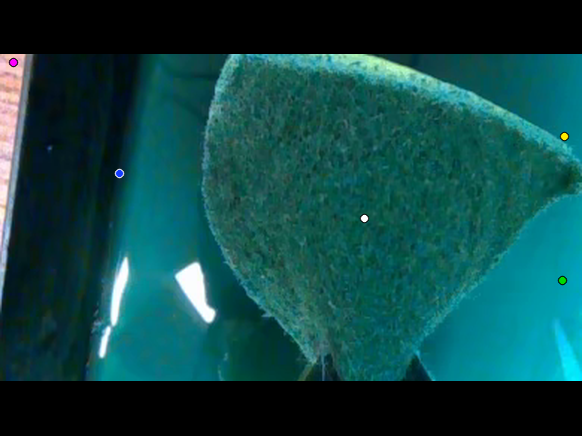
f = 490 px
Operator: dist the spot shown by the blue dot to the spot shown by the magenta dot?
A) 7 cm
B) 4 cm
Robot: B) 4 cm
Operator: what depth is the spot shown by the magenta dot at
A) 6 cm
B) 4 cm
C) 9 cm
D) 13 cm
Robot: D) 13 cm
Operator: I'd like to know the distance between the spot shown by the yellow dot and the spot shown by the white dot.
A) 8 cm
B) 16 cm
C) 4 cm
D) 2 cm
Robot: A) 8 cm
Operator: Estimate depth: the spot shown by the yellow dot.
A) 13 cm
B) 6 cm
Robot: A) 13 cm
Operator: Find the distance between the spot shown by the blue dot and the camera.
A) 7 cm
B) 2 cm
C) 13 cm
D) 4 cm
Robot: C) 13 cm
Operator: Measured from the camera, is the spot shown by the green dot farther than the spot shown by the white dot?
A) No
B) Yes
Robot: B) Yes
